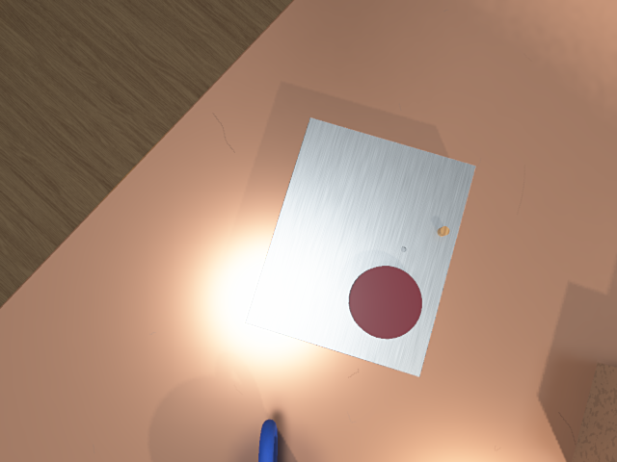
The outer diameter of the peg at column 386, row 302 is 5 cm.
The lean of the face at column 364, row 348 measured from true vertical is 90 degrees.
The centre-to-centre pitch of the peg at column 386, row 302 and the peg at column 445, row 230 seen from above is 7 cm.
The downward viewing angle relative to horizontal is 83 degrees.
